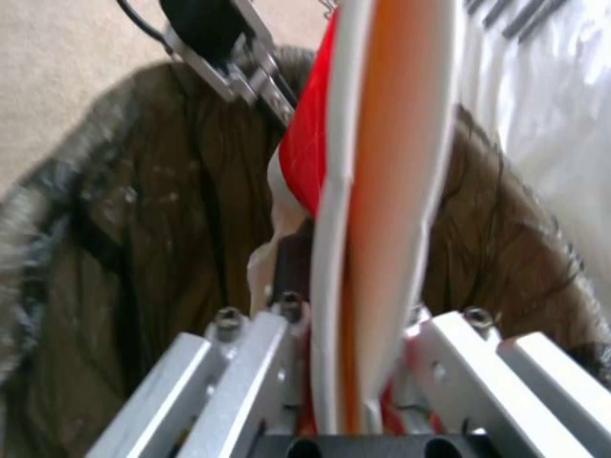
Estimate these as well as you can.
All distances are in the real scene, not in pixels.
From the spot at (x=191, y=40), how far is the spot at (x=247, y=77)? 4 cm
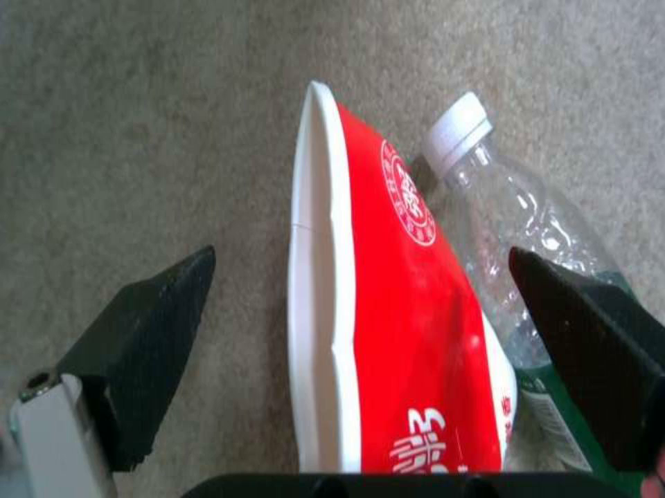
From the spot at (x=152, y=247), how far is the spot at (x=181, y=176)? 3 cm
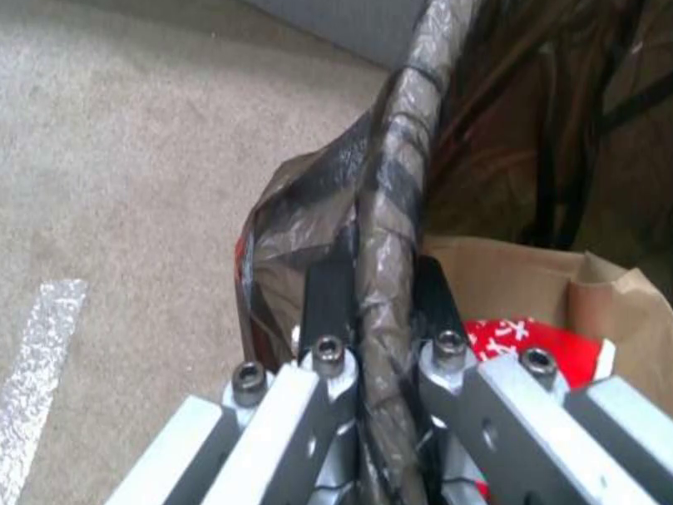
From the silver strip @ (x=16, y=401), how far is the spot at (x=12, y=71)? 34 cm
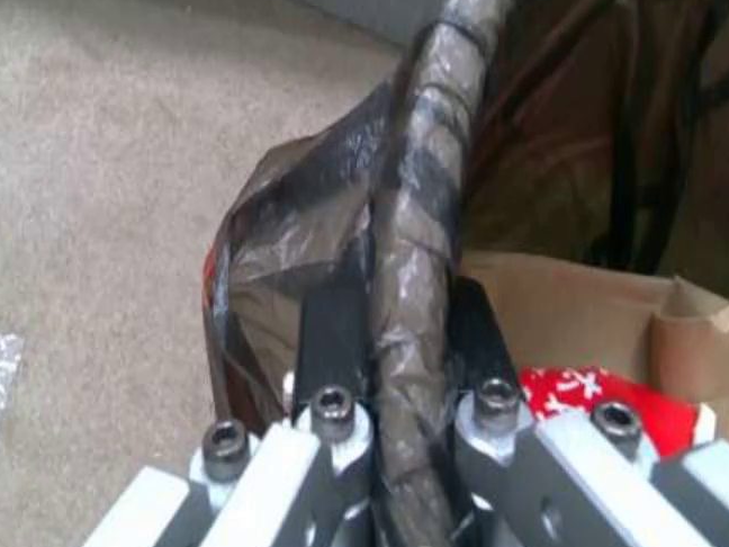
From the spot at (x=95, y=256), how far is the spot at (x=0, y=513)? 17 cm
